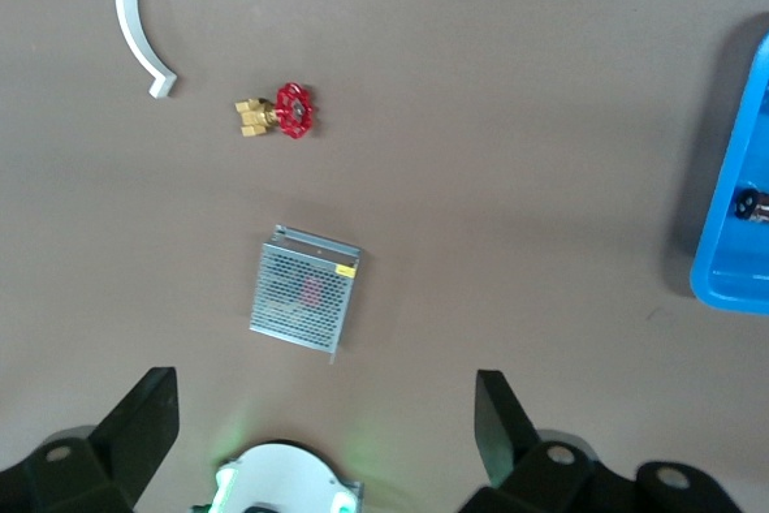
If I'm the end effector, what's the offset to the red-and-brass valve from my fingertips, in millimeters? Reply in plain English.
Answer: 51 millimetres left, 121 millimetres up and 311 millimetres forward from the fingertips.
